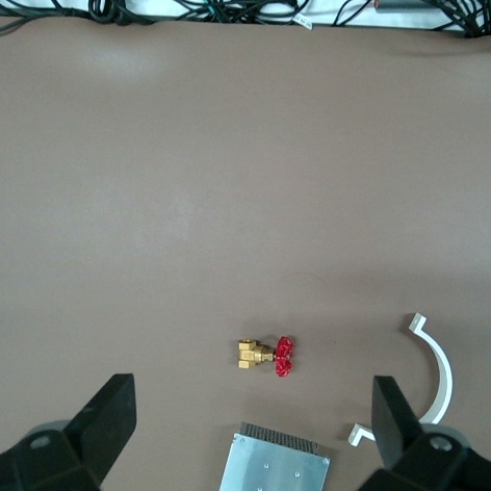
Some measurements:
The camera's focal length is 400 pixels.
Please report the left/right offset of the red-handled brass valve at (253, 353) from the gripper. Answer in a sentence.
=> The TCP must translate sideways to align with the red-handled brass valve at (253, 353), by 25 mm left.
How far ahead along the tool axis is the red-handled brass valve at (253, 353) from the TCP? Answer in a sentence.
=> Looking down the gripper's axis, the fingertips are behind the red-handled brass valve at (253, 353) by 365 mm.
